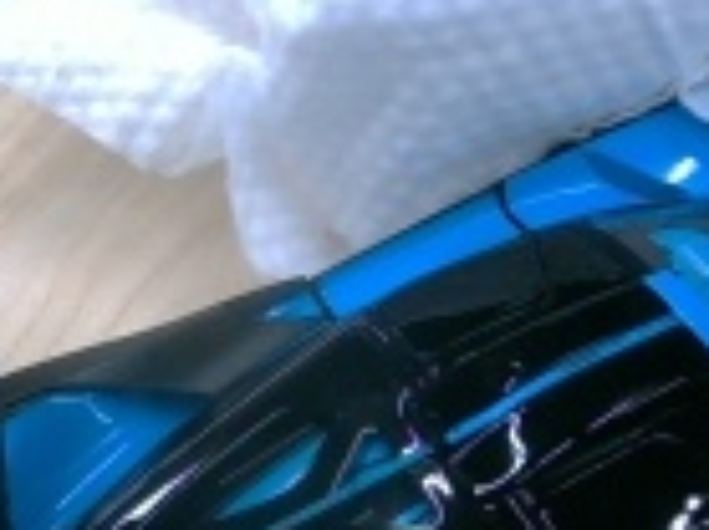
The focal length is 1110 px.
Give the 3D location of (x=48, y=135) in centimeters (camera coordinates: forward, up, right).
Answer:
(16.9, 2.0, -4.7)

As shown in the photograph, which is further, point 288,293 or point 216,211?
point 216,211

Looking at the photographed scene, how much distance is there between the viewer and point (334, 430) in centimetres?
9.0

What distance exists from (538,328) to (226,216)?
75 mm

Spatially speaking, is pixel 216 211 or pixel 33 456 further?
pixel 216 211

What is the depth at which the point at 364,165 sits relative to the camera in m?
0.132

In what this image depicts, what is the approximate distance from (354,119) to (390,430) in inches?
1.95

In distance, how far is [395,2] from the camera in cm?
11.8

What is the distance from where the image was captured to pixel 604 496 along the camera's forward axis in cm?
8.6

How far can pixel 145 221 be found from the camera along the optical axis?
0.158m

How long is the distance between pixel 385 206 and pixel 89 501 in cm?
5.9

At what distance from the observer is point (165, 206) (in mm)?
160

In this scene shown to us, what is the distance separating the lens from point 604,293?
0.097 meters

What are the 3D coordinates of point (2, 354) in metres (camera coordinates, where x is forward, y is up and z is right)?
(0.143, -0.012, -0.046)

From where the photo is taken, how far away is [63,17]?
0.462 ft

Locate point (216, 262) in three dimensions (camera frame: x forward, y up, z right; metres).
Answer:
(0.154, 0.000, -0.019)

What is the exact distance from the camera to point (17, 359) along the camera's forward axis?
142mm

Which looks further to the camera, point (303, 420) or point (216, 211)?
point (216, 211)

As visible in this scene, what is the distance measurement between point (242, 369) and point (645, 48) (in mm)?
59

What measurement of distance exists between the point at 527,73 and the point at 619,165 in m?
0.015
